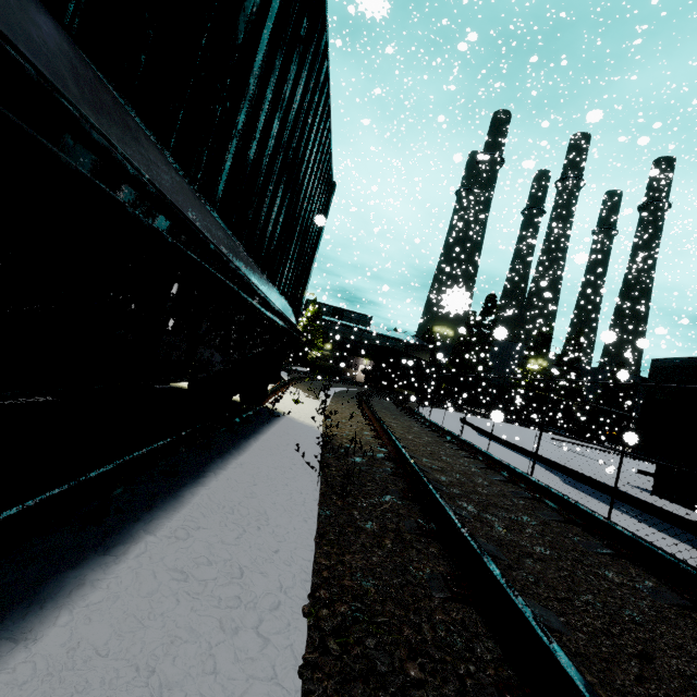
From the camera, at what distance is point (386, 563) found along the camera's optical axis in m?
2.12

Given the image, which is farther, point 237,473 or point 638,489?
point 638,489

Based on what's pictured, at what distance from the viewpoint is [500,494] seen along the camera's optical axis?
181 inches

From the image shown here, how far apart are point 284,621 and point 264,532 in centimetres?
66

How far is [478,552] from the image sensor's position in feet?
6.73

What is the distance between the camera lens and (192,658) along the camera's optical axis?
116cm

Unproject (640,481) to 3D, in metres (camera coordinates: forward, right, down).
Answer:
(11.75, 9.86, 4.50)

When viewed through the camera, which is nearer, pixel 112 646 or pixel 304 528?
pixel 112 646

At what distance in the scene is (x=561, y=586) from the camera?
7.94 feet

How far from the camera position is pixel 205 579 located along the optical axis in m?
1.54

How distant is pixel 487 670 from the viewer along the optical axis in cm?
143

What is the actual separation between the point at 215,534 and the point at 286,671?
2.63 ft

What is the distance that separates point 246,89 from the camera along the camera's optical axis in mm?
2008

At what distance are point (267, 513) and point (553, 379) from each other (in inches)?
268

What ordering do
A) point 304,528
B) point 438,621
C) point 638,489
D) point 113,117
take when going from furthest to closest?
point 638,489
point 304,528
point 438,621
point 113,117

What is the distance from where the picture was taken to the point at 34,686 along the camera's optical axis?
3.01ft

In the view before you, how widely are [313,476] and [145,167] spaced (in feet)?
10.0

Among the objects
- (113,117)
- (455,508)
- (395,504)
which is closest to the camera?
(113,117)

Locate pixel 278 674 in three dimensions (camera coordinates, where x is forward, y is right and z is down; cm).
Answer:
(125, -25, 117)

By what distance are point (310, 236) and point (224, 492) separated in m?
4.03

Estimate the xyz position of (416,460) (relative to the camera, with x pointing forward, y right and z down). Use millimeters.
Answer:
(5340, 1043, 1710)

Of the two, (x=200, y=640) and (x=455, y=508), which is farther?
(x=455, y=508)

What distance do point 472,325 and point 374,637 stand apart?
65.6 metres
